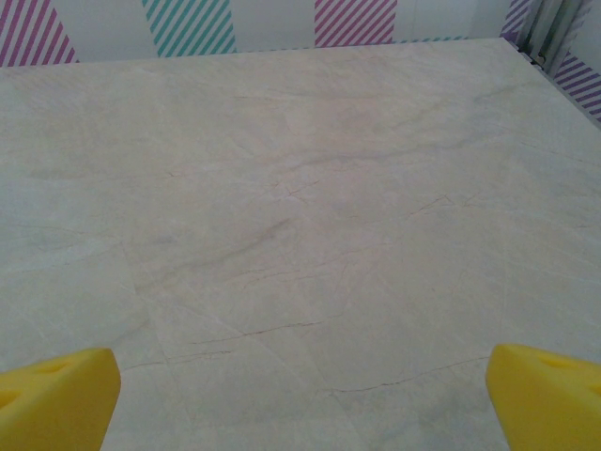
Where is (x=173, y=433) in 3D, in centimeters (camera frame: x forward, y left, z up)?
(15.1, 5.1, -8.5)

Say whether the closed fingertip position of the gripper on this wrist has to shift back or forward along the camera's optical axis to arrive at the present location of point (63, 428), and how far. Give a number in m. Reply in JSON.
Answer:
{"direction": "back", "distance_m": 0.019}

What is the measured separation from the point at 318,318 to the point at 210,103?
0.738ft

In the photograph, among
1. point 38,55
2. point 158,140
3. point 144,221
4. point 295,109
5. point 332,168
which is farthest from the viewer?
point 38,55

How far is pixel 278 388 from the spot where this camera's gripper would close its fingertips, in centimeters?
7.8

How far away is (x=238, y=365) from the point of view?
0.169 meters

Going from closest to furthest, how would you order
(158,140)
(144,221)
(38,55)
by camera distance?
(144,221)
(158,140)
(38,55)

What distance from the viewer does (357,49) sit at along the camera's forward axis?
38.7 cm

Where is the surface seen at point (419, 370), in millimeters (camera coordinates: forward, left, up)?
(165, -55, -65)

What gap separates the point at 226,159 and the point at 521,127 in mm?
229

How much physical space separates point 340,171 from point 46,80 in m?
0.318

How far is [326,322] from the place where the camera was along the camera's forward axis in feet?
0.597

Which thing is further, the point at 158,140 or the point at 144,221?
the point at 158,140

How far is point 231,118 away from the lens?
306 mm

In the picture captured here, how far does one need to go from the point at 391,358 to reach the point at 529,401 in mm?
94

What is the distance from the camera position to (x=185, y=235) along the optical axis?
22.3 centimetres

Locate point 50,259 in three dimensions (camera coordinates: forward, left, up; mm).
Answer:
(213, 143, -19)

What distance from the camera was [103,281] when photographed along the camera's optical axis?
20.2 cm

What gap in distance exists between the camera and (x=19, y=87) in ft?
1.164

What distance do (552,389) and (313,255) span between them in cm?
14.6

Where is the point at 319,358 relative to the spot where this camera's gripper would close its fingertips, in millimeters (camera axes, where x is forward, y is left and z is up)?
(78, -9, -26)

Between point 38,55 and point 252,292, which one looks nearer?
point 252,292

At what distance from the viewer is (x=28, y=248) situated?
0.220 meters

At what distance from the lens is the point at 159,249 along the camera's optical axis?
0.216 meters

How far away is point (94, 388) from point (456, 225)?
20.1 cm

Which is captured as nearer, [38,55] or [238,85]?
[238,85]

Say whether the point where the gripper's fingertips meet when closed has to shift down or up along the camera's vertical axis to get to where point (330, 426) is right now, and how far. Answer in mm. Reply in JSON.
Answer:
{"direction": "down", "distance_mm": 47}
